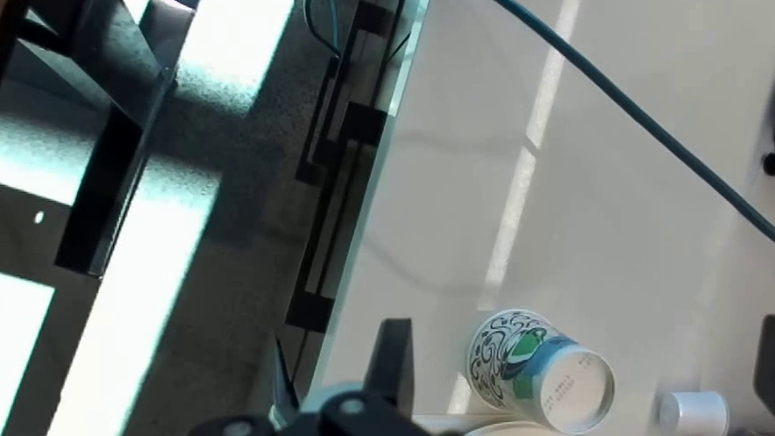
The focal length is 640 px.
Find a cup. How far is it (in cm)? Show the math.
Pixel: (536, 375)
Endpoints: (515, 412), (565, 336)
Apparent size = √((565 - 515)² + (412 - 336)²) = 91 px
Real size ≈ 6.8 cm
Depth = focal length × real size / apparent size = 640 × 6.8 / 91 = 47.8 cm
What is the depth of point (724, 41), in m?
0.602
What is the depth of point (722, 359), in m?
0.626
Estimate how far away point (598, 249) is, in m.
0.571
